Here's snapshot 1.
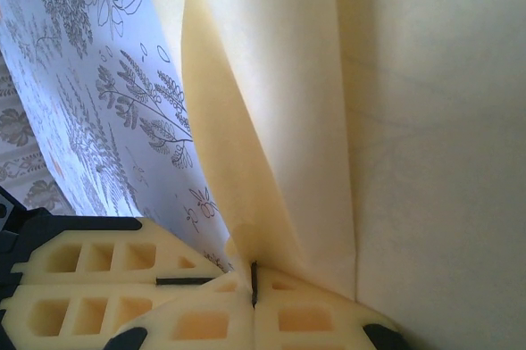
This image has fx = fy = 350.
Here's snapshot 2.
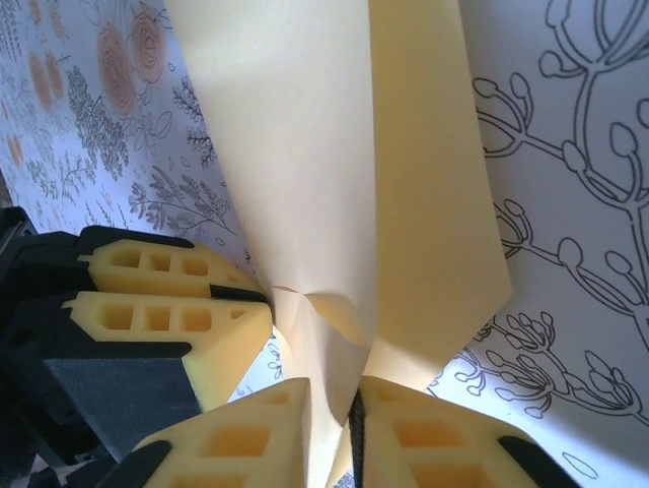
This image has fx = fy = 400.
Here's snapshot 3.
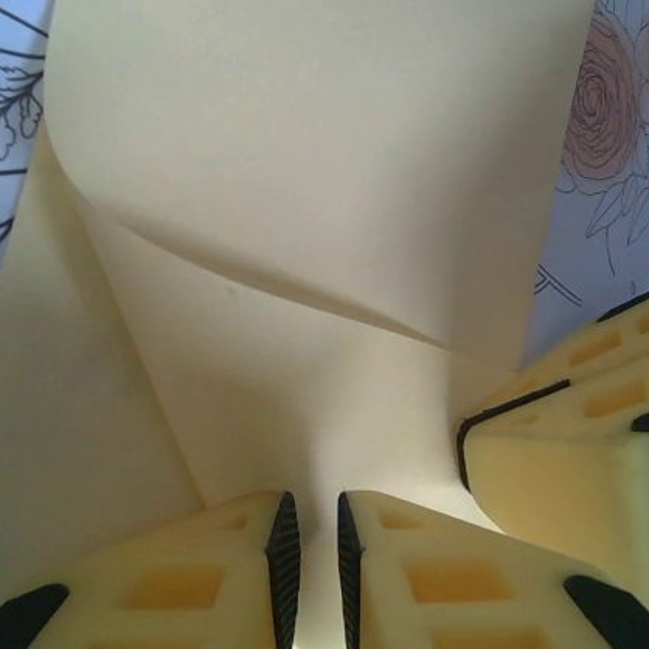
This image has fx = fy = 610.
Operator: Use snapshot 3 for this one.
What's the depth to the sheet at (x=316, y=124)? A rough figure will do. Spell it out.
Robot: Ten centimetres
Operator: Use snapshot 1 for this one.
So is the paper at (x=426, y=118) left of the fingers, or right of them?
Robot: Right
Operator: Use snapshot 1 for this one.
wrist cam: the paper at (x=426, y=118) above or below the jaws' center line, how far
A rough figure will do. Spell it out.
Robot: Up six centimetres
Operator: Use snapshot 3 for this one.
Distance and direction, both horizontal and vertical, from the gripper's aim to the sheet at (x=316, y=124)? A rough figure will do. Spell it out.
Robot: Right zero centimetres, then up five centimetres
